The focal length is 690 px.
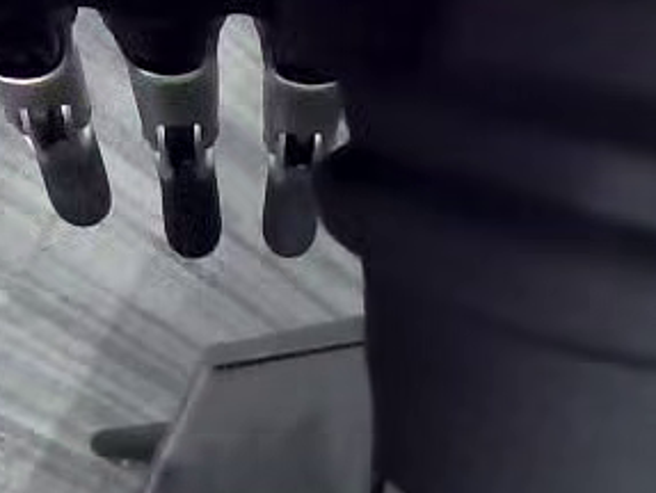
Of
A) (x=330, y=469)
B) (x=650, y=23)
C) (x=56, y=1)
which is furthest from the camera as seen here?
(x=330, y=469)

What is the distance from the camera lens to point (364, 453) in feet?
0.89

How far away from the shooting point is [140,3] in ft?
0.22

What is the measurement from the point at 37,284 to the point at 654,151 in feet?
2.11

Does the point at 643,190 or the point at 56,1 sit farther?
the point at 56,1

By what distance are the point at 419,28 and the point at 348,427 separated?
258 mm

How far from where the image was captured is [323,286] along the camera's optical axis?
0.80m

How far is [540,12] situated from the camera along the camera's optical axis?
46 millimetres

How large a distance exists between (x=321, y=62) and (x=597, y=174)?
2.2 cm

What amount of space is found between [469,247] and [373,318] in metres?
0.02

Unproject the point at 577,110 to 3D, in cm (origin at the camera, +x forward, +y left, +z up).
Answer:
(4.7, -1.6, 0.9)

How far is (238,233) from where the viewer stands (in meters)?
0.75

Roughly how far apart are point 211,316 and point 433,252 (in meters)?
0.67

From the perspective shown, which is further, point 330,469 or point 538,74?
point 330,469

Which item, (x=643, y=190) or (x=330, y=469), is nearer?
(x=643, y=190)

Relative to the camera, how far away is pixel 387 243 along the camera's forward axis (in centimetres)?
5.8

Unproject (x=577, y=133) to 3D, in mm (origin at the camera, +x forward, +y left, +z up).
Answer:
(48, -17, 7)

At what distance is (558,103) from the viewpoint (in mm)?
48

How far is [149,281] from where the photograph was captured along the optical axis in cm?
68.0

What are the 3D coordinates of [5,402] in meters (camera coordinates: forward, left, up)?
(0.586, 0.283, -0.137)

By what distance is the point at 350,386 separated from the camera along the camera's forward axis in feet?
1.00

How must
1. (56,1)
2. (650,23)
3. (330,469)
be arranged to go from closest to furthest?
(650,23)
(56,1)
(330,469)

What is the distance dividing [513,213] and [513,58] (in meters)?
0.01
